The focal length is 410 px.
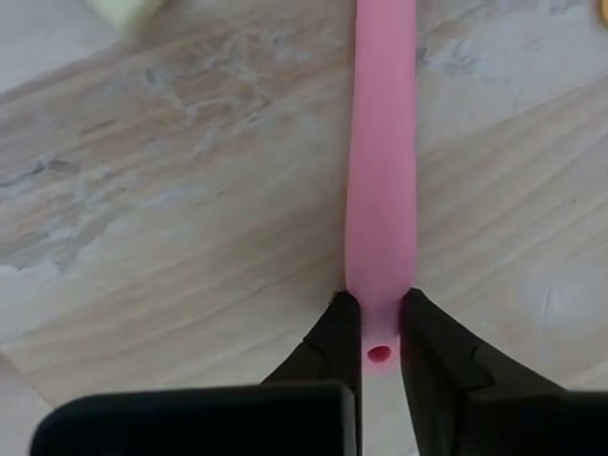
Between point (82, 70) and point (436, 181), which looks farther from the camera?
point (436, 181)

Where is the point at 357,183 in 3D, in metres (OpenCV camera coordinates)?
(0.012, -0.010, 0.087)

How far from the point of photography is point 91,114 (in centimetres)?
7.9

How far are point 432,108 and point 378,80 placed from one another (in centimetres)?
1.8

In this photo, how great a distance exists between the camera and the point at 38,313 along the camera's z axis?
0.091 metres

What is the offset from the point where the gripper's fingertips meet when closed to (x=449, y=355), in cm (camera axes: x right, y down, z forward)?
(0.5, 0.1, -4.0)

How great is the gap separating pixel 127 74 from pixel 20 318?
0.056 m

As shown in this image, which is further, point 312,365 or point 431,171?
point 431,171

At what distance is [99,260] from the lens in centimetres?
8.8

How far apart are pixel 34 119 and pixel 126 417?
0.064 m

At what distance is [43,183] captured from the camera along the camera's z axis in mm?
82

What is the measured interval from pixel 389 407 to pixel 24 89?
111 mm

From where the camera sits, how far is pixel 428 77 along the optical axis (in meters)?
0.090

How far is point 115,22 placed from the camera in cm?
7.4

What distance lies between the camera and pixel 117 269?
8.8cm

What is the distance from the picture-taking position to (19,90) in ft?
0.253

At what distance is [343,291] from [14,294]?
0.070 meters

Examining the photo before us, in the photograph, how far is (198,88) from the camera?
0.074 m

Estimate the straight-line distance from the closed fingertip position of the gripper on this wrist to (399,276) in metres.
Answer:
0.016

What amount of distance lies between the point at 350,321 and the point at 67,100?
0.222ft

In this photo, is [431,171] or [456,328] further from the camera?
[431,171]

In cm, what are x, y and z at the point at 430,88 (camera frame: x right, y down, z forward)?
(2.9, -3.2, 9.1)

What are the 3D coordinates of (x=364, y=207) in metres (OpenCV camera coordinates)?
(0.013, -0.005, 0.089)

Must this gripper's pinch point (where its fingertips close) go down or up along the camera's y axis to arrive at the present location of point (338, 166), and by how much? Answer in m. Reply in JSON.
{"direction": "up", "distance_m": 0.033}
